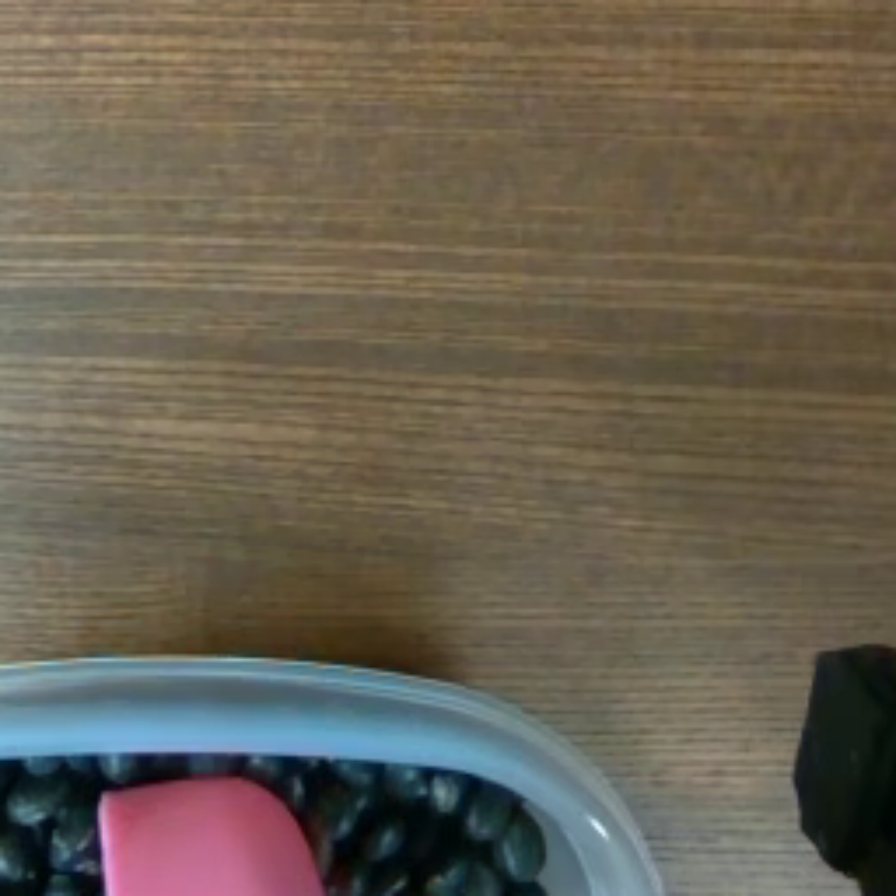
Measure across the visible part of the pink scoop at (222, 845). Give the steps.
True span ≈ 3.5 cm
Edges: (103, 845), (306, 845)
Apparent span = 306 - 103 = 203 px
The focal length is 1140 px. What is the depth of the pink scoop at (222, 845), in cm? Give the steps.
Depth = focal length * true span / apparent span = 1140 * 3.5 / 203 = 19.7 cm
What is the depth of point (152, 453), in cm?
24.9
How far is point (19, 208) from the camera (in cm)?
25.1
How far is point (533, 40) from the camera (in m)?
0.247
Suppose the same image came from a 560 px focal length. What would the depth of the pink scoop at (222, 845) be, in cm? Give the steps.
Depth = focal length * true span / apparent span = 560 * 3.5 / 203 = 9.7 cm
